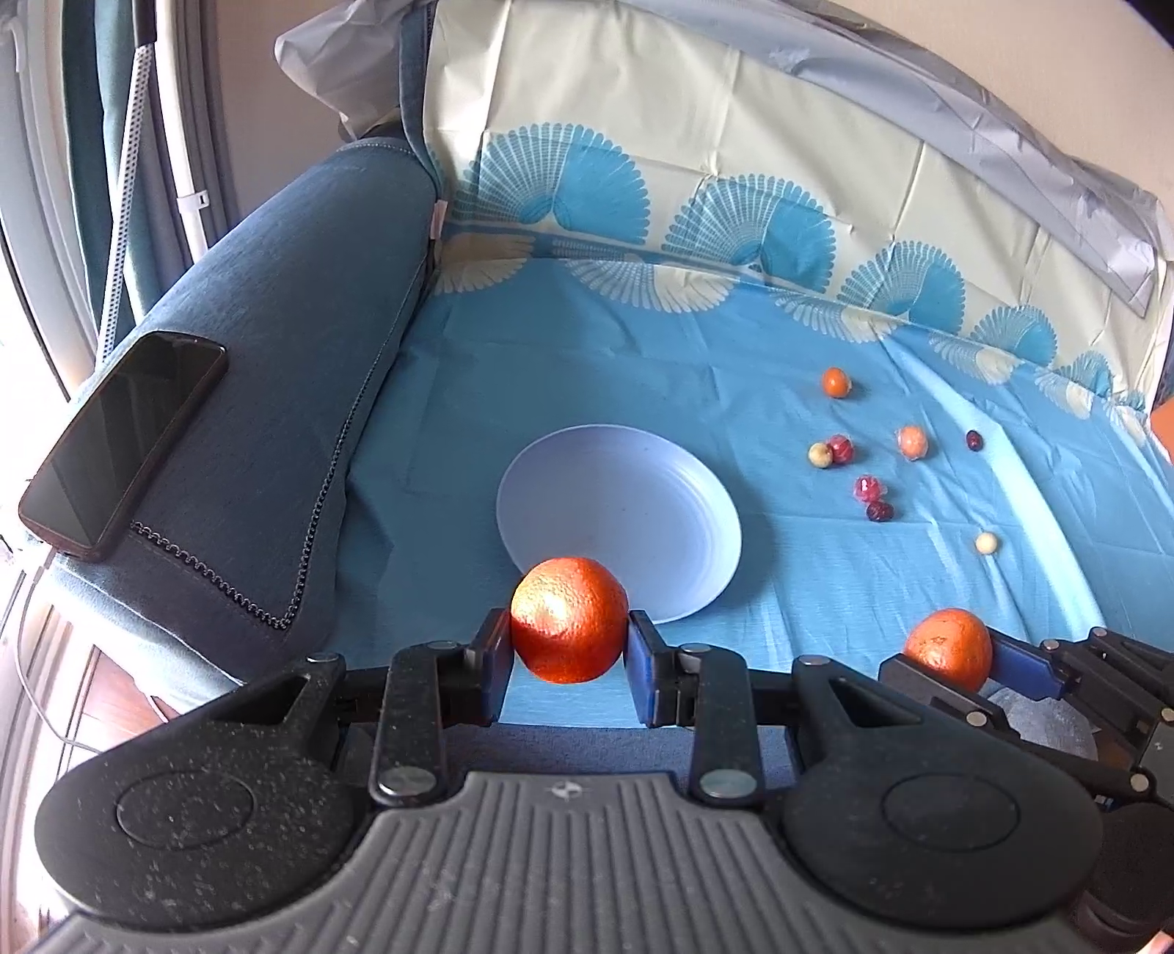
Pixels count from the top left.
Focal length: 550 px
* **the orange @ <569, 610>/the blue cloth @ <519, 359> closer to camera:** The orange.
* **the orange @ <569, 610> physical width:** 3 cm.
